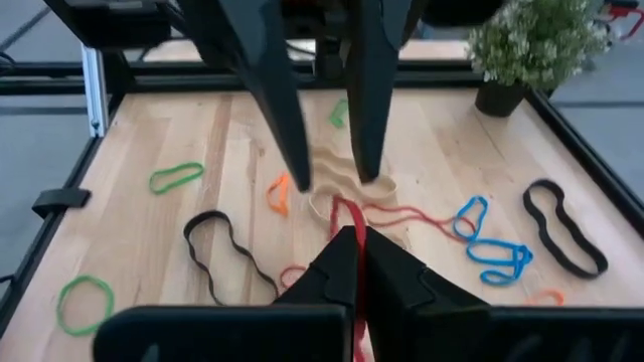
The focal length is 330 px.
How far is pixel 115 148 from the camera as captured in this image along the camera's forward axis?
1.564 feet

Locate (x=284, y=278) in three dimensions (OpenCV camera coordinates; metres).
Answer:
(-0.043, 0.104, 0.357)

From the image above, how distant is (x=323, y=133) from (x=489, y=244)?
0.282 m

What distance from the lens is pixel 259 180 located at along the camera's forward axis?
44.8cm

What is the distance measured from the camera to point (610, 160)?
1.793m

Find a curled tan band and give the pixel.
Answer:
(349, 183)

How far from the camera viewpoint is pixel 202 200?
16.55 inches

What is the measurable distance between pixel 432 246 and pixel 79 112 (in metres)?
2.131

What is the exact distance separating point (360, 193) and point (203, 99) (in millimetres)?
330

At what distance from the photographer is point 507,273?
371mm

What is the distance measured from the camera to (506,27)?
0.432m

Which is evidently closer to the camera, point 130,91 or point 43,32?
point 130,91

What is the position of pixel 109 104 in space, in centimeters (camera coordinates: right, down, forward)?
(-35.3, -13.0, 53.2)

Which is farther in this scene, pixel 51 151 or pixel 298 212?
pixel 51 151

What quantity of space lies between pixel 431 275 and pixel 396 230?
342mm

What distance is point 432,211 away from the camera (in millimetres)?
425

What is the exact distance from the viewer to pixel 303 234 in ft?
1.293

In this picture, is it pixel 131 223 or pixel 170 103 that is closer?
pixel 131 223

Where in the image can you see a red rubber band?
(354, 217)
